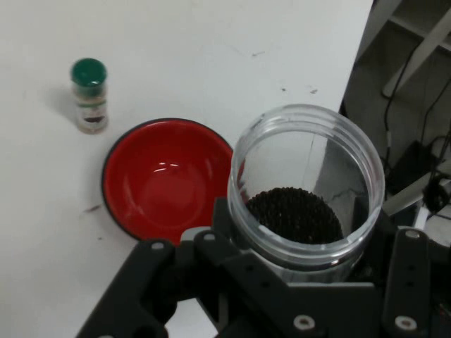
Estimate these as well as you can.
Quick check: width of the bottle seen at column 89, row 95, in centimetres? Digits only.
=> 3.5
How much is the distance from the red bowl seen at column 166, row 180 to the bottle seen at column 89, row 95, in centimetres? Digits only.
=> 13.2
